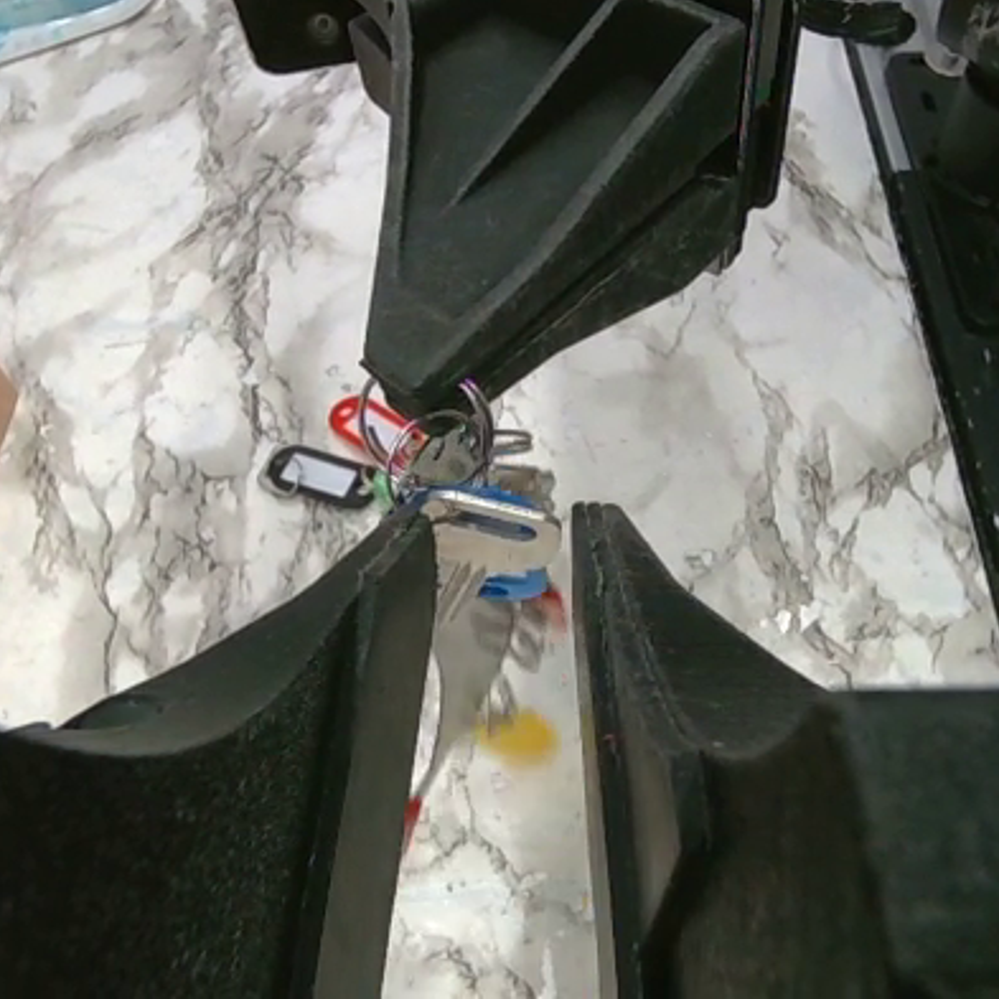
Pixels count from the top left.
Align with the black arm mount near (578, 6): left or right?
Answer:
Right.
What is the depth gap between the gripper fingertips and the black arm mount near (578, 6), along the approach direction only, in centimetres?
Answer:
8.6 centimetres.
